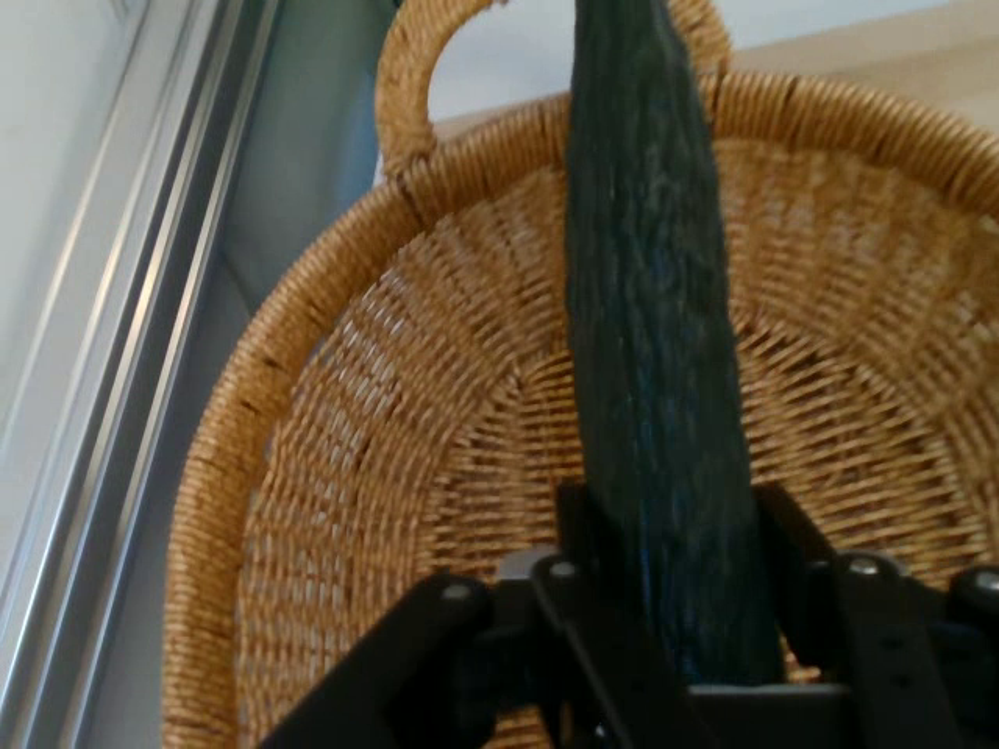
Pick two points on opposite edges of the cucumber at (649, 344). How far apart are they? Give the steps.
Actual size: about 2.8 cm
Opposite edges: (573, 355), (732, 334)
Size in pixels = sqrt((732 - 573)^2 + (355 - 334)^2) = 160 px
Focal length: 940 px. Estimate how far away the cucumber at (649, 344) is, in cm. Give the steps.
Distance from the camera = focal length * actual size / size in pixels = 940 * 2.8 / 160 = 16.4 cm
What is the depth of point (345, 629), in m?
0.288
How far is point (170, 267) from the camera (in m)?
0.457
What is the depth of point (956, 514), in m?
0.271
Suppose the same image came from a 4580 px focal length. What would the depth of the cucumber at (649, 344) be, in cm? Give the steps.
Distance from the camera = focal length * actual size / size in pixels = 4580 * 2.8 / 160 = 80.2 cm
